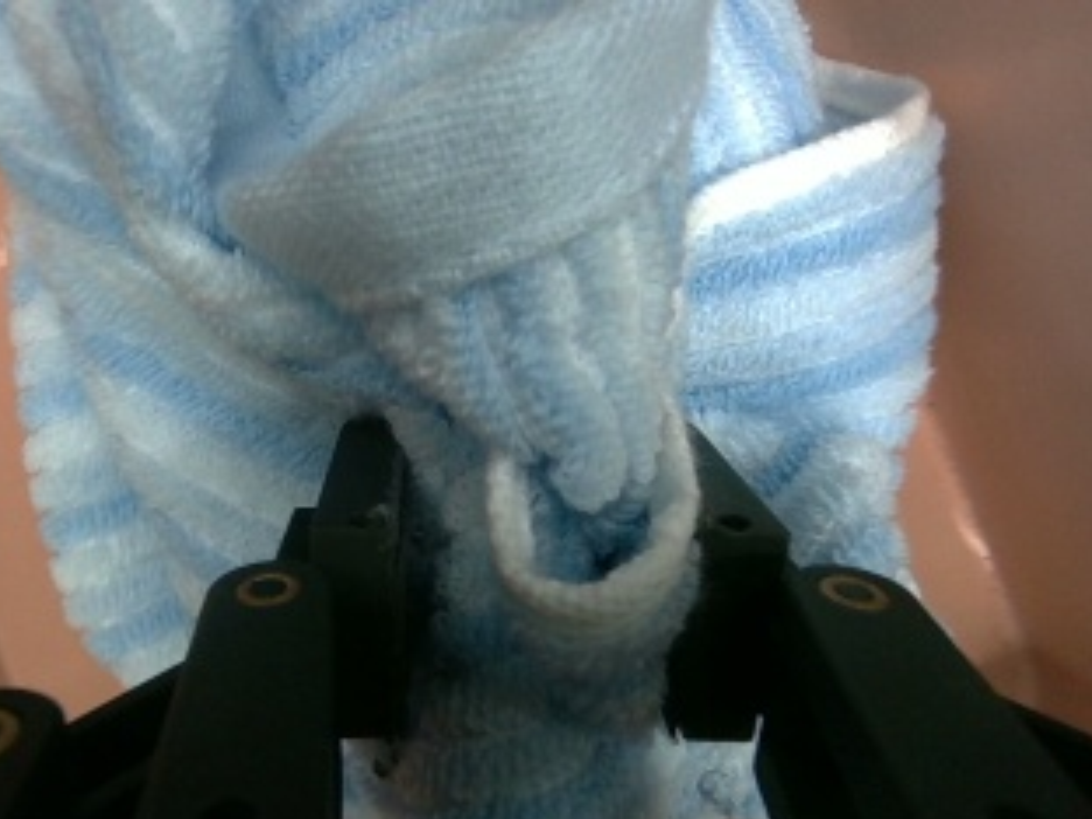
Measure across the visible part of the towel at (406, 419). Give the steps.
True size ~ 13.4 cm
Endpoints: (26, 419), (908, 419)
Size in pixels = 908 - 26 = 882 px
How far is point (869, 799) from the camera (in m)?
0.053
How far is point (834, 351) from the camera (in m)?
0.099
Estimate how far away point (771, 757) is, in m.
0.073
